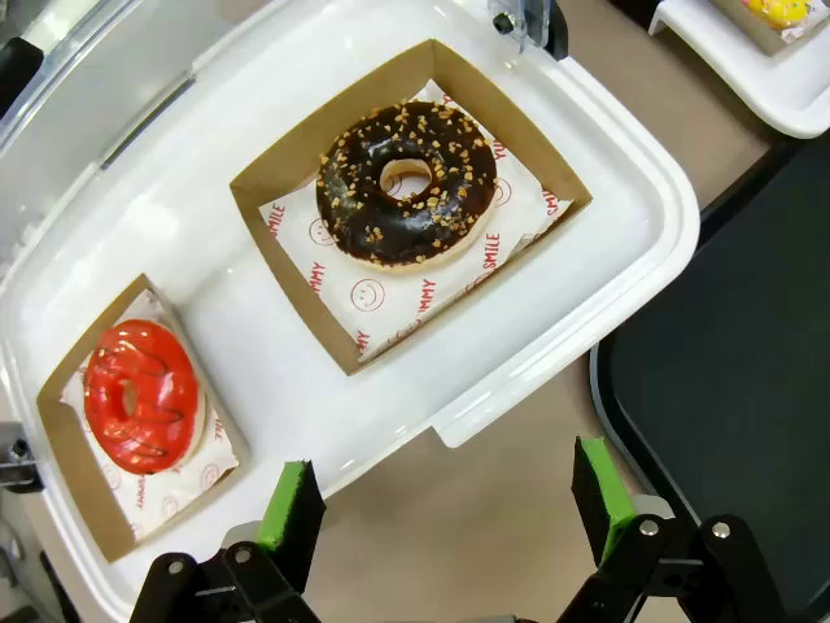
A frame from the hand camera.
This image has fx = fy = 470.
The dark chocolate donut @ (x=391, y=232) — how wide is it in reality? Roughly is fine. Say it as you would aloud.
nine centimetres

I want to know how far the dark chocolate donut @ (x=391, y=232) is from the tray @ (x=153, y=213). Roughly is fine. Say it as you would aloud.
nineteen centimetres

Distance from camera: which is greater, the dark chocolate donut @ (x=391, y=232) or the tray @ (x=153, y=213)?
the tray

